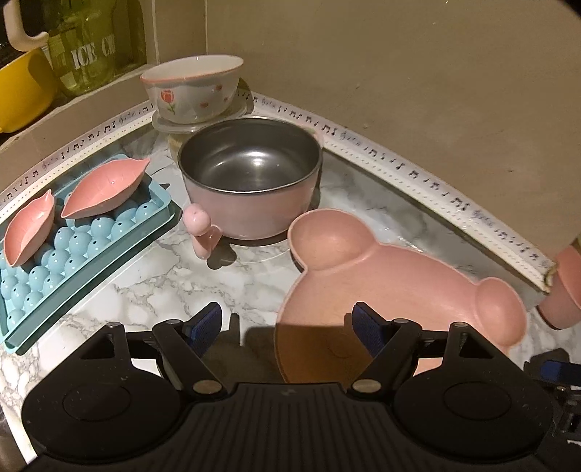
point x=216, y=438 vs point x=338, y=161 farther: Point x=338, y=161
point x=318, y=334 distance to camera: 8 inches
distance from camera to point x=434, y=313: 8 inches
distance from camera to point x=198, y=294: 9 inches
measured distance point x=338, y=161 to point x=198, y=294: 8 inches
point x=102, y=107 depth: 10 inches
